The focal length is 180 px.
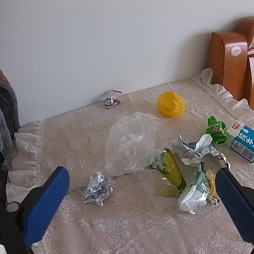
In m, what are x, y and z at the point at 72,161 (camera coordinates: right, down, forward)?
(-0.135, 0.085, 0.427)

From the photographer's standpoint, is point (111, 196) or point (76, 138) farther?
point (76, 138)

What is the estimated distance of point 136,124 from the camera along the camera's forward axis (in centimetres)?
39.8

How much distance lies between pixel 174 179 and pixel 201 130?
177 millimetres

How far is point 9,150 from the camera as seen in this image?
0.448m

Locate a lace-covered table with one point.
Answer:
(145, 246)

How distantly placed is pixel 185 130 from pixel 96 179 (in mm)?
264

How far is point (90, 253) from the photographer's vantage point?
0.271 metres

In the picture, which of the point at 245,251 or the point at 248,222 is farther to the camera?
the point at 245,251

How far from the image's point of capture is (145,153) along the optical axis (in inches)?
14.48

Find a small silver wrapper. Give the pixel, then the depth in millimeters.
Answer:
[111,101], 555 millimeters

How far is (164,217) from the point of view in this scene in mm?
310

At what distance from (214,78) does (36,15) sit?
0.617 meters

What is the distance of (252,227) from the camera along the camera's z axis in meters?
0.058

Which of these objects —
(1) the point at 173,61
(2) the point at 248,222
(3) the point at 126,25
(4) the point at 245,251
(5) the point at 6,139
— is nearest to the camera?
(2) the point at 248,222

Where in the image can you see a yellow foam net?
(171, 104)

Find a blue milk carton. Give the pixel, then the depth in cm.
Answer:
(246, 143), 35.1 cm

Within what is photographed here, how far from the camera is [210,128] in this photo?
382 millimetres

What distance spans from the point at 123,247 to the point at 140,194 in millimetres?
118

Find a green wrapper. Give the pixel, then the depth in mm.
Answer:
(216, 130), 375 mm

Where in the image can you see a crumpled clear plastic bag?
(130, 145)

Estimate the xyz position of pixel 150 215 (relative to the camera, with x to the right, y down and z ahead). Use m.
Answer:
(0.042, 0.172, 0.317)

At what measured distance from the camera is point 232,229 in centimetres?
26.2
